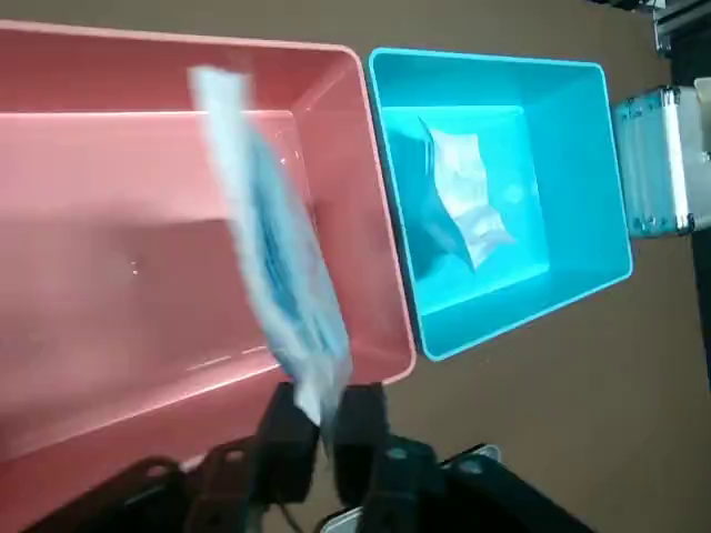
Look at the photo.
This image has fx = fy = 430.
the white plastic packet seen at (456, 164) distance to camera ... 449 mm
